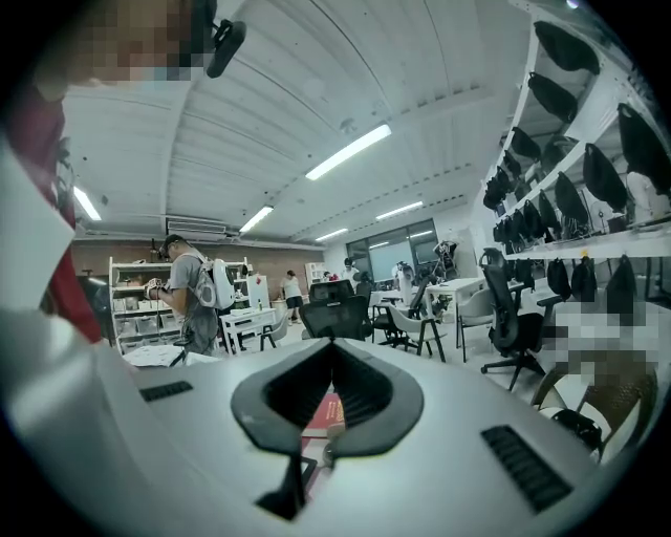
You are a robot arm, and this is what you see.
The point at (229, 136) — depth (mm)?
1349mm
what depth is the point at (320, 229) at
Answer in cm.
453.1cm
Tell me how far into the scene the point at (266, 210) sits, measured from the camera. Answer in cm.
262.3cm
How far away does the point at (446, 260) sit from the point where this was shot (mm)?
3518mm
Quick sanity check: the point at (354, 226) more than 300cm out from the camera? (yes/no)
yes
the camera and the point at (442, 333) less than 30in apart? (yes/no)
no
